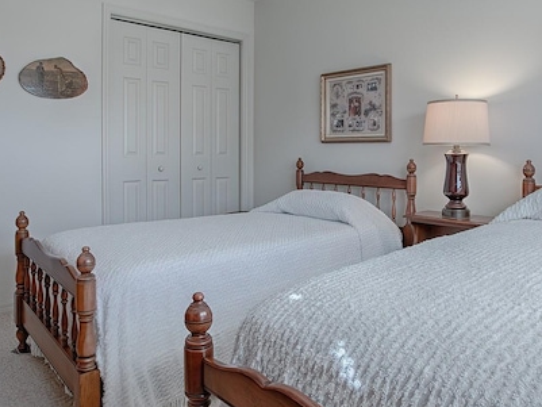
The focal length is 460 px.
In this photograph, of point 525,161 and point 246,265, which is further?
point 525,161

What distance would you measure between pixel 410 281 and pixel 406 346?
1.11ft

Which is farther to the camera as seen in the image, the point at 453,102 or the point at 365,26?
the point at 365,26

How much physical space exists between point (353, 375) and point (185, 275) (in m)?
1.21

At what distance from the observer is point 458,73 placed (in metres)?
2.85

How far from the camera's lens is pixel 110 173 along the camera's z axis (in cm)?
364

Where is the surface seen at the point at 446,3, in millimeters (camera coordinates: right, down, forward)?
(1143, -1301, 2854)

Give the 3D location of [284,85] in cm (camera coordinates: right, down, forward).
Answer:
(12, -106, 405)

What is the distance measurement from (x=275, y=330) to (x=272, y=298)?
12cm

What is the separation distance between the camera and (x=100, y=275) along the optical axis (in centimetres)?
185

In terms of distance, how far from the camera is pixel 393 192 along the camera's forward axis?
3.28m

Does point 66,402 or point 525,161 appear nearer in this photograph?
point 66,402

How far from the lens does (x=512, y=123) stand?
8.63 feet

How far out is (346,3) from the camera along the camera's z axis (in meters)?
3.45

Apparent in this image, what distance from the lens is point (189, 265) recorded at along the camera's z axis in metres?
2.00

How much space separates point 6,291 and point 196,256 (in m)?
1.94

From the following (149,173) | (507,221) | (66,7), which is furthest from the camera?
(149,173)

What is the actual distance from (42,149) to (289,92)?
6.58 feet

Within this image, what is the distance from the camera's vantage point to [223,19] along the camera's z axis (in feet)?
13.4

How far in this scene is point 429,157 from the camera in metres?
3.07

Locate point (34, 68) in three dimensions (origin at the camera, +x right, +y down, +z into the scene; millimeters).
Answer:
(-1641, -945, 3189)

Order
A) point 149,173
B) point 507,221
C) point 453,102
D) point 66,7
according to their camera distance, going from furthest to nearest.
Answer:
point 149,173 > point 66,7 > point 453,102 > point 507,221

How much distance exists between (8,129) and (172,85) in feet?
4.27
